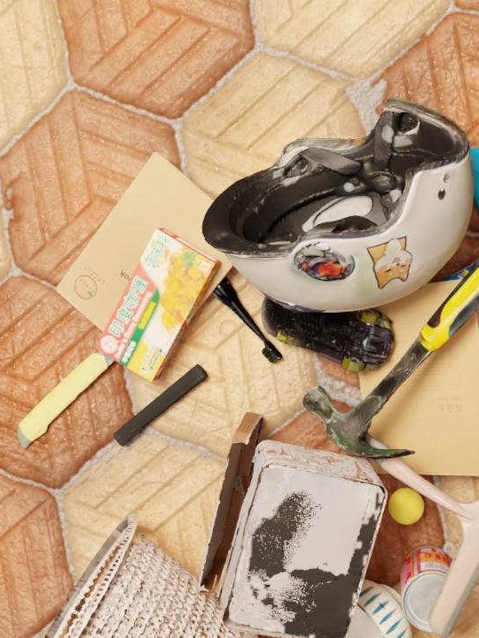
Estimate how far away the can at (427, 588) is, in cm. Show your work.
Edge pixels: (434, 546), (412, 625)
Physical size parallel to the image plane: about 8.9 cm
Size in the image = sqrt((434 - 412)^2 + (625 - 546)^2) = 82 px
Focal length: about 810 px
Depth = focal length * physical size / size in the image = 810 * 8.9 / 82 = 87.9 cm
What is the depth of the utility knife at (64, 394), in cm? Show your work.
Edge pixels: (103, 354), (19, 441)
Physical size parallel to the image plane: about 14.1 cm
Size in the image = sqrt((103 - 19)^2 + (441 - 354)^2) = 121 px
Depth = focal length * physical size / size in the image = 810 * 14.1 / 121 = 94.4 cm
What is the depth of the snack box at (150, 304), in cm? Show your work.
Edge pixels: (189, 245), (122, 365)
Physical size parallel to the image plane: about 15.3 cm
Size in the image = sqrt((189 - 122)^2 + (365 - 245)^2) = 137 px
Depth = focal length * physical size / size in the image = 810 * 15.3 / 137 = 90.5 cm
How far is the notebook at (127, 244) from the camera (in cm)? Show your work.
Edge pixels: (201, 190), (100, 329)
Physical size parallel to the image plane: about 19.4 cm
Size in the image = sqrt((201 - 100)^2 + (329 - 190)^2) = 172 px
Depth = focal length * physical size / size in the image = 810 * 19.4 / 172 = 91.4 cm
